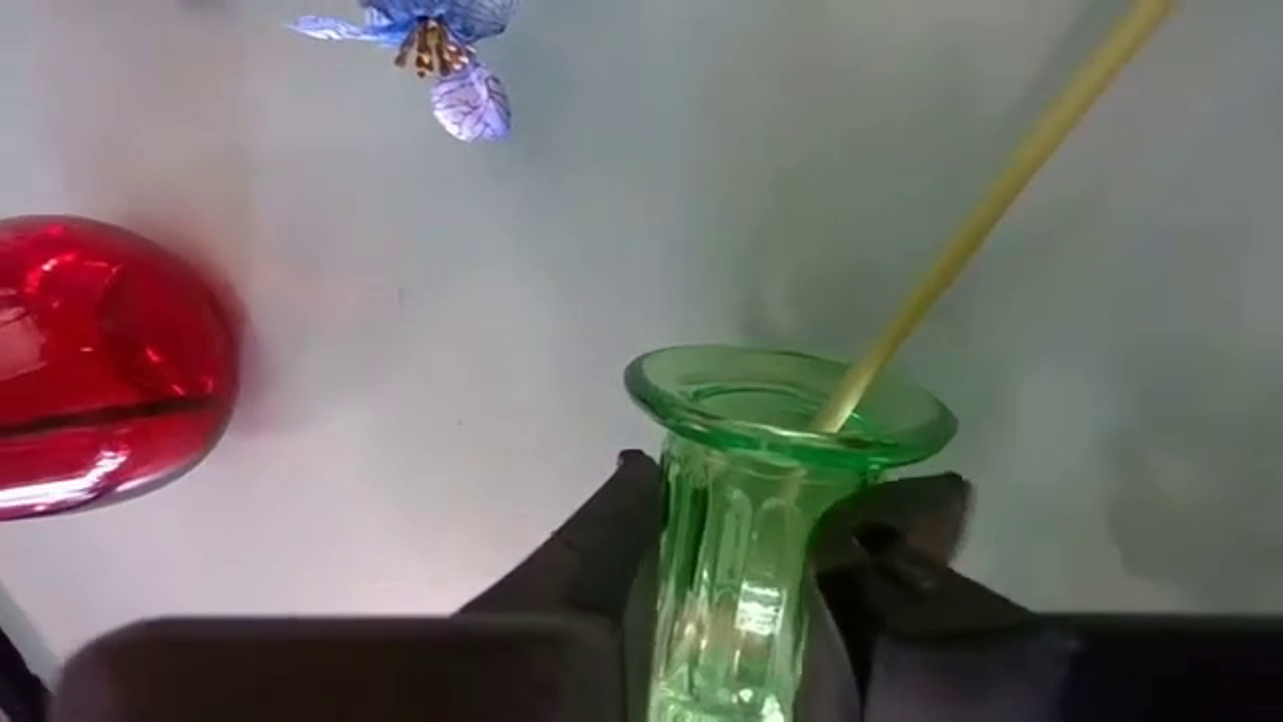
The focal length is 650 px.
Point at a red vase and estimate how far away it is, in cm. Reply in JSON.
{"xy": [117, 339], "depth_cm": 14.0}
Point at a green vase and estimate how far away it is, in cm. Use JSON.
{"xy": [758, 472], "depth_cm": 8.5}
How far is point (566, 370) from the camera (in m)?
0.136
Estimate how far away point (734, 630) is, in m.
0.087
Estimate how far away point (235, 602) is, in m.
0.200
